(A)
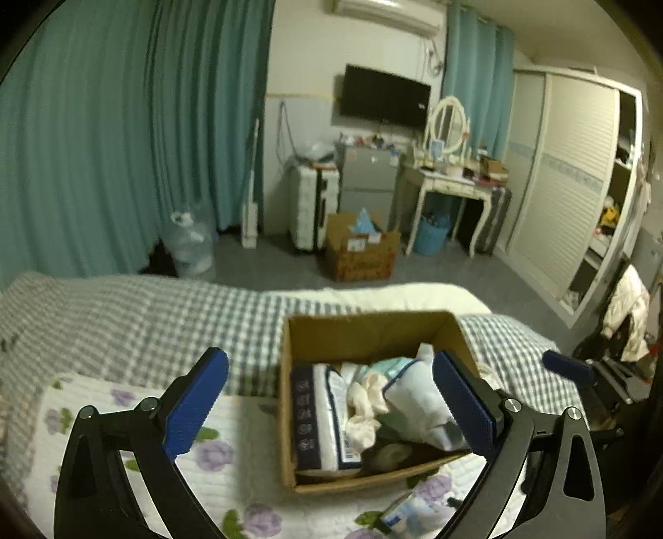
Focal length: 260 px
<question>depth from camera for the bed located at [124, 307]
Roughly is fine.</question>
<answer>Roughly 0.4 m.</answer>
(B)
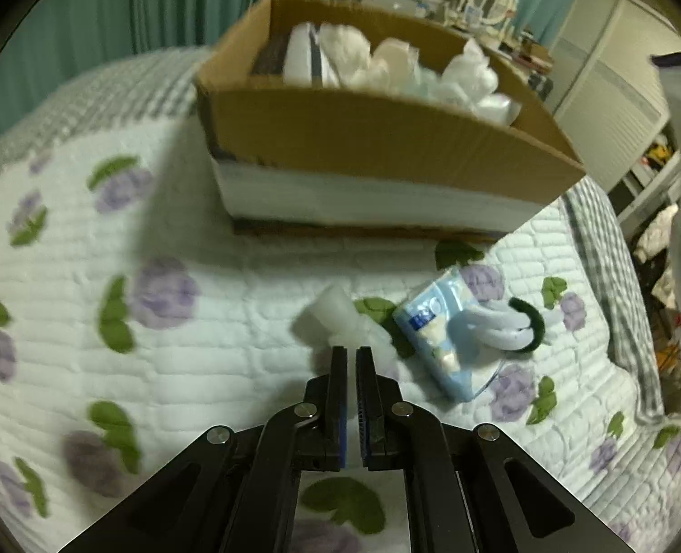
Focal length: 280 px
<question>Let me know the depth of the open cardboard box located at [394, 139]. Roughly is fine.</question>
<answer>Approximately 0.1 m.</answer>
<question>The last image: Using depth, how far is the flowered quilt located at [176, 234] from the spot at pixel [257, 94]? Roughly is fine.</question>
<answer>Just about 0.1 m.</answer>
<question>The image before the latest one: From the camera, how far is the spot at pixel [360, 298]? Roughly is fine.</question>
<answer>Maybe 0.6 m.</answer>
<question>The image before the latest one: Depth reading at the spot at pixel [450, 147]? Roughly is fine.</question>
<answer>It's 1.9 m away.</answer>
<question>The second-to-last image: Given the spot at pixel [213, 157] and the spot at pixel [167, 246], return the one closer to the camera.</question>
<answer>Closer: the spot at pixel [167, 246]</answer>
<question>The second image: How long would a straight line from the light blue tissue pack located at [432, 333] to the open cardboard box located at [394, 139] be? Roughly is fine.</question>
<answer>The distance is about 0.1 m.</answer>
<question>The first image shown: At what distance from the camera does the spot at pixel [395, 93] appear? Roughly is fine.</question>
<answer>Estimated at 1.6 m.</answer>
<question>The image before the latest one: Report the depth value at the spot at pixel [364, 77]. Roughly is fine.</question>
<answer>It's roughly 1.5 m from the lens.</answer>
